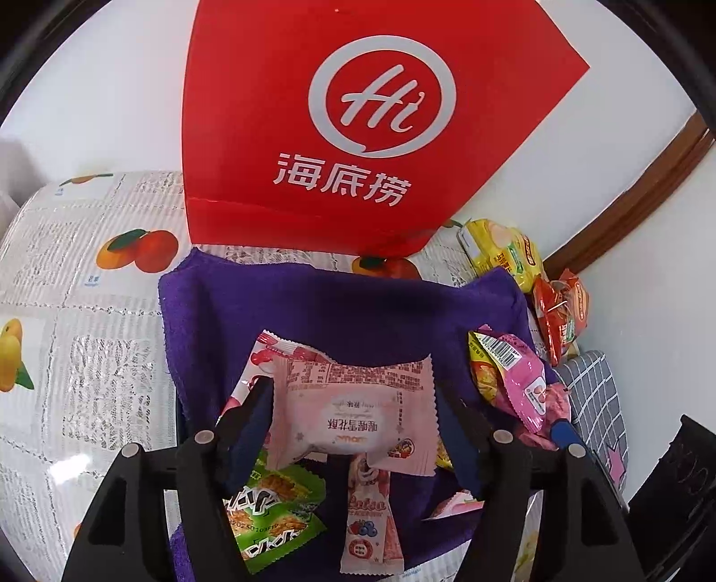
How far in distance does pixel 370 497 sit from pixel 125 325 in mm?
199

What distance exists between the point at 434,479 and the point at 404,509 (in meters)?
0.035

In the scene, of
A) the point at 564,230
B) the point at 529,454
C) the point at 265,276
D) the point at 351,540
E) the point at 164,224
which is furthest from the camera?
the point at 564,230

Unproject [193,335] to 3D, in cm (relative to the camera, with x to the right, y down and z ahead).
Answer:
(-9.2, 1.4, 14.0)

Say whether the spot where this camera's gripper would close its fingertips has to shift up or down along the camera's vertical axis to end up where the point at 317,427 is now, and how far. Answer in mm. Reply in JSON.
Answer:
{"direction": "down", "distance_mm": 25}

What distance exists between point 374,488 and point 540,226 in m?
0.530

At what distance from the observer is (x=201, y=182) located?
15.2cm

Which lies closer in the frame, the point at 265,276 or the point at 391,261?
the point at 265,276

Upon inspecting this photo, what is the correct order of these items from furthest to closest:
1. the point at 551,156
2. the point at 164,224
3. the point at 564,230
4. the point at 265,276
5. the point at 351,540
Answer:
the point at 564,230 > the point at 551,156 > the point at 164,224 > the point at 265,276 > the point at 351,540

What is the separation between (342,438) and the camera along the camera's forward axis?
131mm

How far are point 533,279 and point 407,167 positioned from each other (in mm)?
292

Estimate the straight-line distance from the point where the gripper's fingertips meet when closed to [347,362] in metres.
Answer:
0.068

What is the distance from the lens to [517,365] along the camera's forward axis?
0.605 feet

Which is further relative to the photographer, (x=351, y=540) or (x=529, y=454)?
(x=351, y=540)

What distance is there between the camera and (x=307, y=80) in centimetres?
10.2

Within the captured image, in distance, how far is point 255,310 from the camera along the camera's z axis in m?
0.180

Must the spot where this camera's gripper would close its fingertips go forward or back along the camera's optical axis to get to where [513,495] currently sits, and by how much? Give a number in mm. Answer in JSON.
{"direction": "back", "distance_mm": 82}

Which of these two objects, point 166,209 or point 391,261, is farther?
point 391,261

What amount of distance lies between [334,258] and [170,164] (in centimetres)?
21.9

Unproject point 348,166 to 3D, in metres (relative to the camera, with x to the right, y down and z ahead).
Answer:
(-0.003, -0.093, 0.161)

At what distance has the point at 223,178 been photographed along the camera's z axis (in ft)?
0.502

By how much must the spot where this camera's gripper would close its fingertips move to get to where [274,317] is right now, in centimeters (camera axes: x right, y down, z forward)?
(-5.5, -3.0, 5.7)

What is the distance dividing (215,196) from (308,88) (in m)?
0.102

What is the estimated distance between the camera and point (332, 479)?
146 mm

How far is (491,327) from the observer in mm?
277

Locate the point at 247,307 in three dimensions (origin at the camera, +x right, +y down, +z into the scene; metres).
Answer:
(-0.072, -0.002, 0.177)

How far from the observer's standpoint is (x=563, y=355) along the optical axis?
341 mm
